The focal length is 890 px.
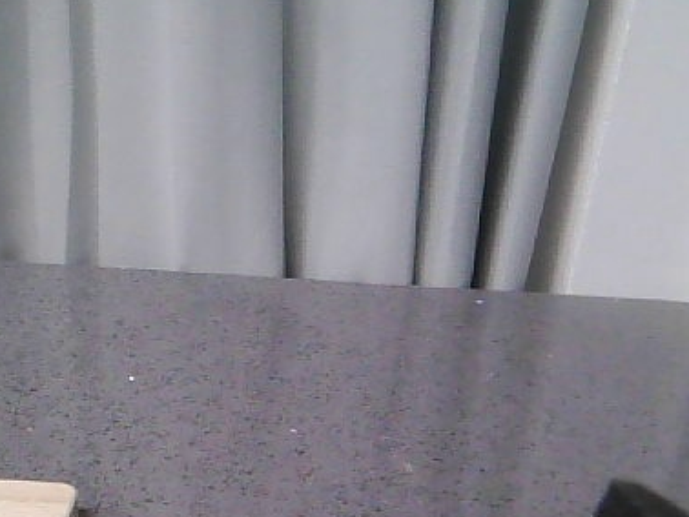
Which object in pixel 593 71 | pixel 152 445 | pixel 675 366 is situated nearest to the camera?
pixel 152 445

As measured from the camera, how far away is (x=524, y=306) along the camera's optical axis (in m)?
0.755

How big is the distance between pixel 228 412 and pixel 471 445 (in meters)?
0.149

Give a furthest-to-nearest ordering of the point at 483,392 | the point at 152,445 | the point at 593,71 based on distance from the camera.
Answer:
the point at 593,71
the point at 483,392
the point at 152,445

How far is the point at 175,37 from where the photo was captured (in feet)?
2.273

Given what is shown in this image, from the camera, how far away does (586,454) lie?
544 mm

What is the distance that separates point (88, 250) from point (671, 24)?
0.501 meters

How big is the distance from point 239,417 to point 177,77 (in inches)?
11.69

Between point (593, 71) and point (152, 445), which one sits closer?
point (152, 445)

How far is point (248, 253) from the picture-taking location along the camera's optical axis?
75.4cm

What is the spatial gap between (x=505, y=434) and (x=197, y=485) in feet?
0.653

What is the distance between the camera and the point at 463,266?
30.45 inches

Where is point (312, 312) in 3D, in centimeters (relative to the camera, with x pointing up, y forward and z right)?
(-4.2, 70.1, -2.5)

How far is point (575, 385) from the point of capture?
0.629m

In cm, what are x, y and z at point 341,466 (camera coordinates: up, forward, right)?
(-11.9, 50.4, -0.1)

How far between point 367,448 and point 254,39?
0.338 m

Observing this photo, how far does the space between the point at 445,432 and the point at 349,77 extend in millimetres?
303

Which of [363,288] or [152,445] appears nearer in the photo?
[152,445]

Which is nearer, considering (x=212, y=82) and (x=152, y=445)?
(x=152, y=445)

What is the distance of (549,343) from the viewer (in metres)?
0.690

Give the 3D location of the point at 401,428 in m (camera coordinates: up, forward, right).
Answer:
(-0.105, 0.550, 0.035)

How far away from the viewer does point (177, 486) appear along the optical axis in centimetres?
46.8

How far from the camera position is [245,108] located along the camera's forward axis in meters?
0.711
